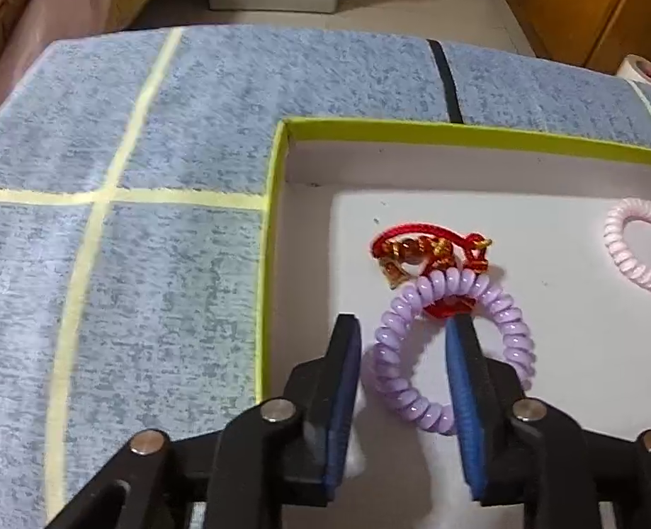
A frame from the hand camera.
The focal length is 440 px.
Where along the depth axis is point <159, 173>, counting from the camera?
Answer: About 171 millimeters.
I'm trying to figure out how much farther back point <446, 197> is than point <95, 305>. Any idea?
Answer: About 31 millimeters.
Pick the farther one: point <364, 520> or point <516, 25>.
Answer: Point <516, 25>.
